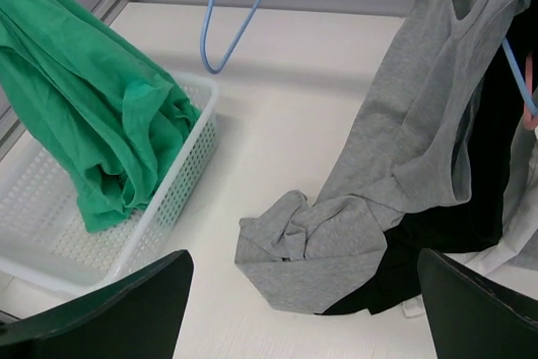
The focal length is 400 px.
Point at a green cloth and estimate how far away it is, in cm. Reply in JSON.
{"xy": [113, 116], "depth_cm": 47.9}
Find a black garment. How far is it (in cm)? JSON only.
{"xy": [469, 227], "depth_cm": 45.4}
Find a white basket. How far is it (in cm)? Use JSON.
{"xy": [36, 240], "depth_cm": 60.4}
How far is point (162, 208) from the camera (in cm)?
52.9
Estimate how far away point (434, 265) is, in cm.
13.5
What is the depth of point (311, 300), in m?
0.487
